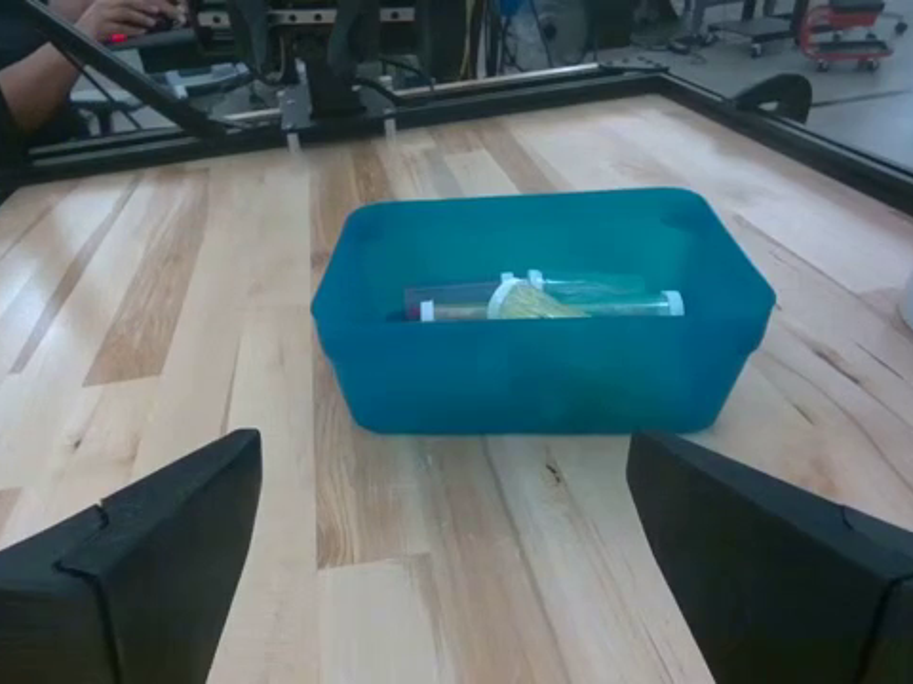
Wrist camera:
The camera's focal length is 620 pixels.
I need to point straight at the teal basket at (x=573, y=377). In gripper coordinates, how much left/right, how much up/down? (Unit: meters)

right 0.066 meters, down 0.046 meters

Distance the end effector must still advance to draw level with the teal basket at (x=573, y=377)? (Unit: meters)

about 0.138 meters

